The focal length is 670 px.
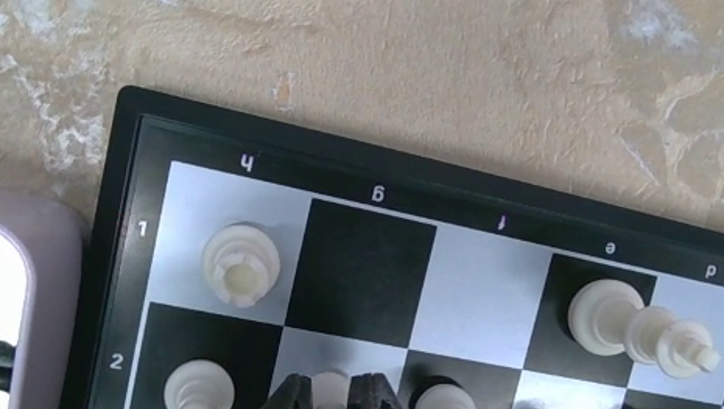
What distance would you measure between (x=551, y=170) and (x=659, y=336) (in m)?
0.063

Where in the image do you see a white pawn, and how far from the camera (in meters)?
(329, 398), 0.153 meters

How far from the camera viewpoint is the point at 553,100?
185mm

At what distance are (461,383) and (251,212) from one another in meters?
0.068

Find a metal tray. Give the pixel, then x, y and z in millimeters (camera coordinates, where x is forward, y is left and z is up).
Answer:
[53, 263], at (130, 60, -12)

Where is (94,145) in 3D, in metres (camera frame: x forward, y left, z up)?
(0.165, 0.065, 0.014)

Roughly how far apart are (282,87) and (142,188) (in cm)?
4.4

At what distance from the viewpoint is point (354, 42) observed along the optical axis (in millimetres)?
175

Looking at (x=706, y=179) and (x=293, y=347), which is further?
(x=706, y=179)

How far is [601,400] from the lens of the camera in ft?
0.571

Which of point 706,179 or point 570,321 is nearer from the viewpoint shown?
point 570,321

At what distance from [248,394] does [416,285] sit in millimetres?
49

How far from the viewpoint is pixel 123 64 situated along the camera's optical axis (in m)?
0.166

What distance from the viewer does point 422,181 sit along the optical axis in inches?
6.41

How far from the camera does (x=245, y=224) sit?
15.4 cm

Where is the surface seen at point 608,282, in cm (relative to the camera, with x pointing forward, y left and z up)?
(16.7, -6.3, -2.0)

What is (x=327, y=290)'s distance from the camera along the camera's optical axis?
0.160 meters

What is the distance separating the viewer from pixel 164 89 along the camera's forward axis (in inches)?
6.59

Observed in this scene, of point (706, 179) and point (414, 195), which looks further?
point (706, 179)
